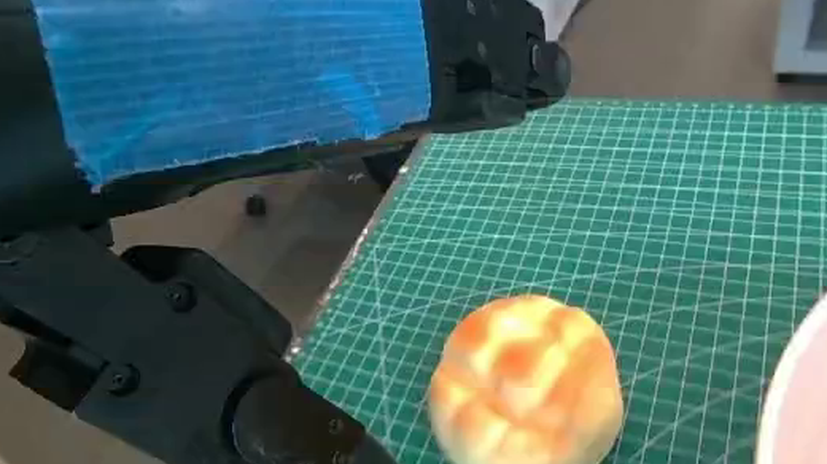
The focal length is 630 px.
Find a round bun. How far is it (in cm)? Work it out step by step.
Location: (524, 394)
Edge pixels: (430, 413), (617, 372)
Size in the image = sqrt((617 - 430)^2 + (413 - 372)^2) = 191 px
Physical size ≈ 7.3 cm
Depth = focal length * physical size / size in the image = 630 * 7.3 / 191 = 24.1 cm
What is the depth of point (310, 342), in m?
0.325
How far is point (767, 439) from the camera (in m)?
0.140
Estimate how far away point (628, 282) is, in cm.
30.0
